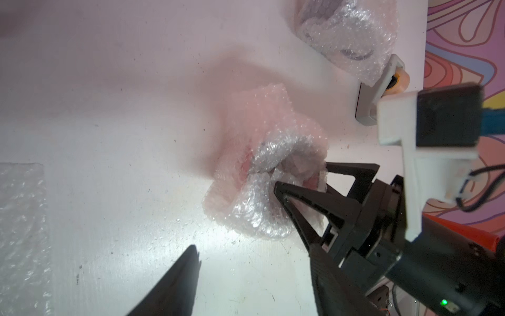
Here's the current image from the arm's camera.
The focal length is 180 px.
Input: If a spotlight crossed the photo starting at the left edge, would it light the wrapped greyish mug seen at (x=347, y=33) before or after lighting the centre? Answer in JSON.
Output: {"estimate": "after"}
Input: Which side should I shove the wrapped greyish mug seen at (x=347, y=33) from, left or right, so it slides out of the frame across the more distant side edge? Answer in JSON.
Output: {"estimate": "right"}
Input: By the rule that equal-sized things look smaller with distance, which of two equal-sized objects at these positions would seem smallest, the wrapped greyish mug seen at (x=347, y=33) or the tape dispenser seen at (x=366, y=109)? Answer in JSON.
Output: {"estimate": "the tape dispenser"}
